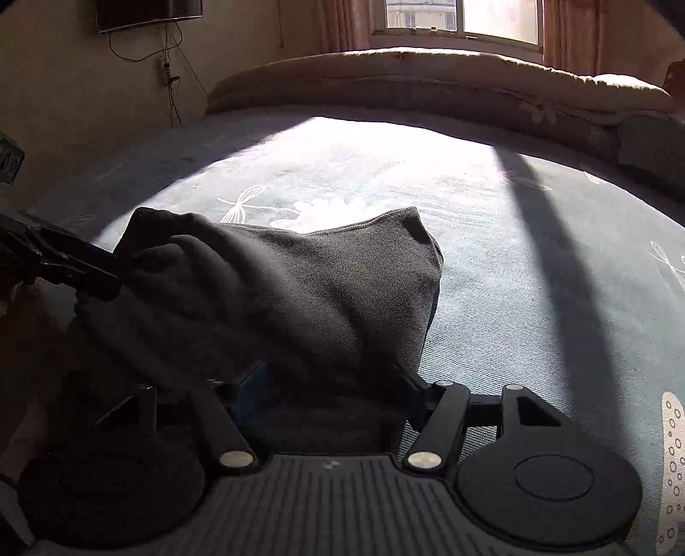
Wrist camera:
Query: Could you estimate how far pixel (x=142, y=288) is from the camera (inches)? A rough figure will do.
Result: 10 in.
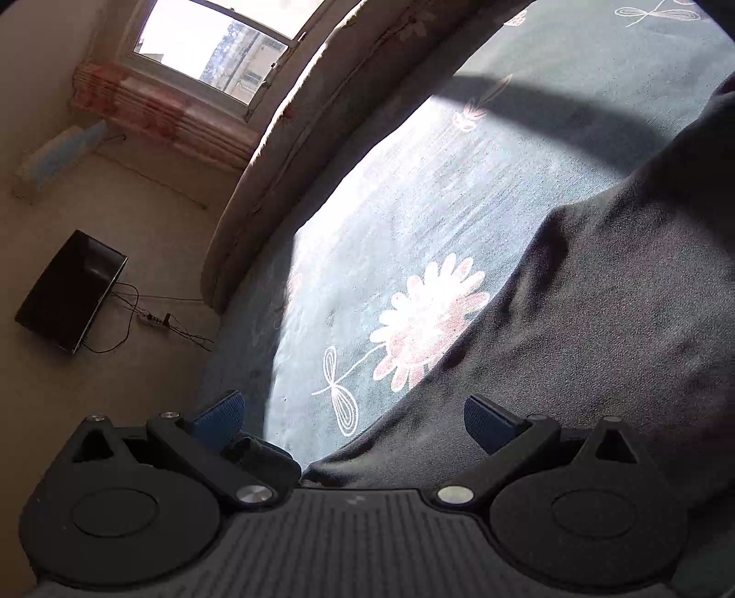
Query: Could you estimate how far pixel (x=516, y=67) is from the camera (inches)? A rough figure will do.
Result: 13 in.
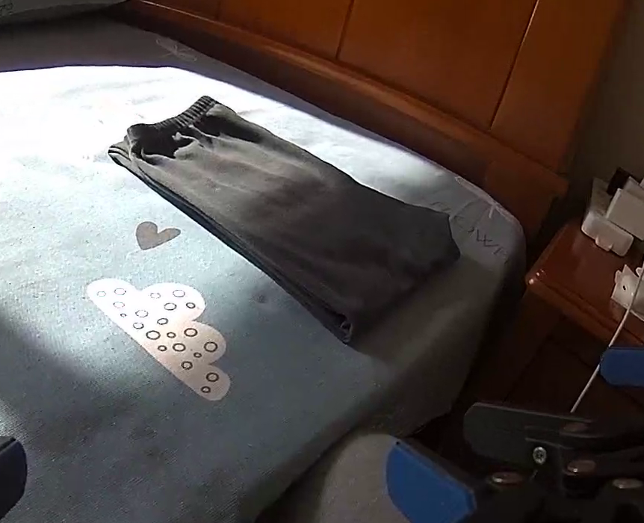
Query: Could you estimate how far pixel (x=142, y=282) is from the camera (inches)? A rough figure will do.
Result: 15 in.
